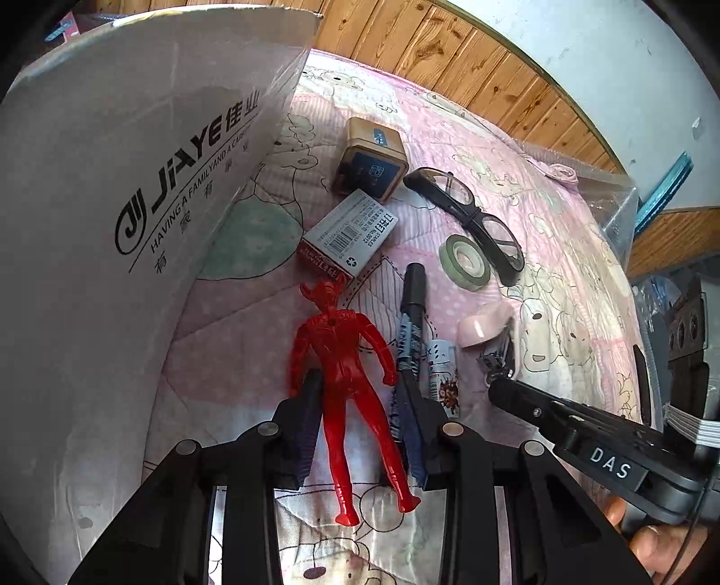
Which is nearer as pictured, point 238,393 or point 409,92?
point 238,393

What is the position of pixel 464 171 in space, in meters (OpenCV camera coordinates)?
(0.137, -0.174, 0.312)

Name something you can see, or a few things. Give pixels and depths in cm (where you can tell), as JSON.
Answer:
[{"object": "gold tin", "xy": [371, 158], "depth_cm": 17.3}, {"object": "grey cardboard box", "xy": [135, 180]}, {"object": "black marker", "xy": [412, 306], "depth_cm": 16.0}]

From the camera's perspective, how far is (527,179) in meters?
0.440

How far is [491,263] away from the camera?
23.0 centimetres

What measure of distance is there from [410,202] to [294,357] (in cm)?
16.7

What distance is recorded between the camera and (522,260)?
234 millimetres

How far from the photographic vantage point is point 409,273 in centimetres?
17.5

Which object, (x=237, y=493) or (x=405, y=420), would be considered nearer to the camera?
(x=237, y=493)

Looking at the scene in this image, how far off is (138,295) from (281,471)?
7.2cm

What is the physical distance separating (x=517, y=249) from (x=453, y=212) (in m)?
0.078

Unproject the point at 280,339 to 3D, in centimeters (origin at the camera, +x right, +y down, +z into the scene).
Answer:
(-3.9, 1.7, 13.4)

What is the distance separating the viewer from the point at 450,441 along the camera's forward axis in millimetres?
72

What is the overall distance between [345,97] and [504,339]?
36.2cm

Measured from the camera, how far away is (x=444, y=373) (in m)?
0.151

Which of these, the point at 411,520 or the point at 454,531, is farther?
the point at 411,520

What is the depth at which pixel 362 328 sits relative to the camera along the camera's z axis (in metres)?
0.128

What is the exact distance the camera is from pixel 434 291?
187 millimetres
